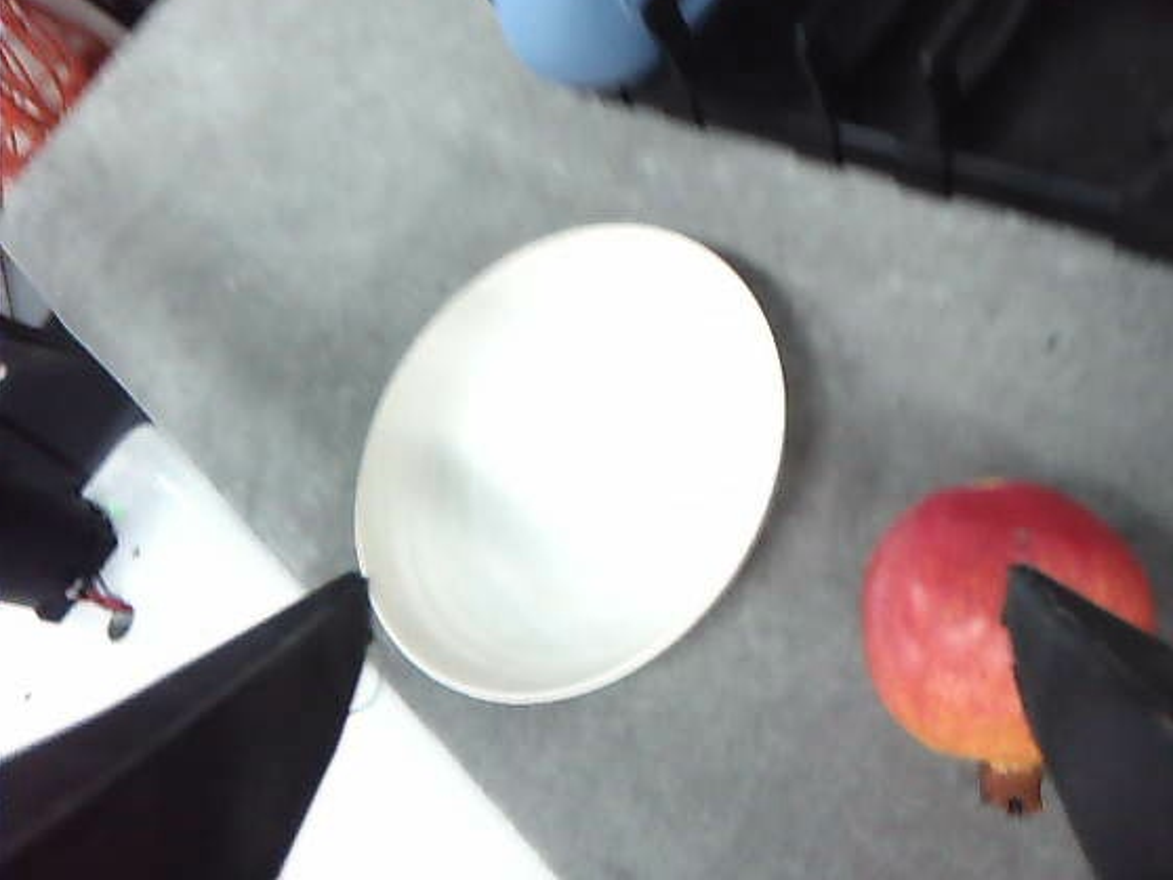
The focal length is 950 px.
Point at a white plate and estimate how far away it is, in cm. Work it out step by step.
Position in the image: (574, 440)
Opposite edges: (431, 672), (710, 253)
Size in the image = sqrt((710 - 431)^2 + (672 - 253)^2) = 503 px
Real size: about 19.8 cm
Depth = focal length * real size / size in the image = 950 * 19.8 / 503 = 37.4 cm
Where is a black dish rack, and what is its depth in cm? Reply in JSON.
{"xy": [1033, 72], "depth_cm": 37.8}
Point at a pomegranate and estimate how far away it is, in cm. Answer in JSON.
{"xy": [938, 643], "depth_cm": 25.0}
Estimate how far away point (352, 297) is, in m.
0.513
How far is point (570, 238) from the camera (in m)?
0.429
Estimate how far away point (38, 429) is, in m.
0.588
